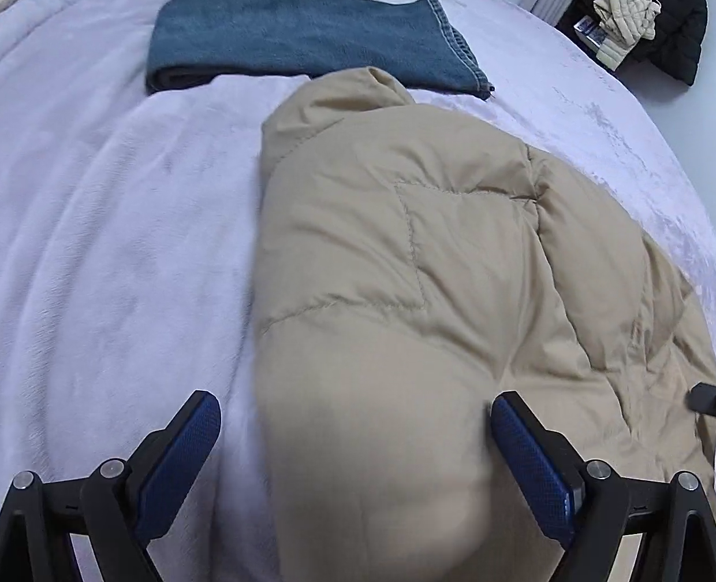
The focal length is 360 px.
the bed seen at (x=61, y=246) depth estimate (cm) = 17
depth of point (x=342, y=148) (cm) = 15
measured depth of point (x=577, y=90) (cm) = 61
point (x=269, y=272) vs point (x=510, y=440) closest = point (x=510, y=440)
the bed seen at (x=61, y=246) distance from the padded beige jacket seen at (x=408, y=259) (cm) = 22
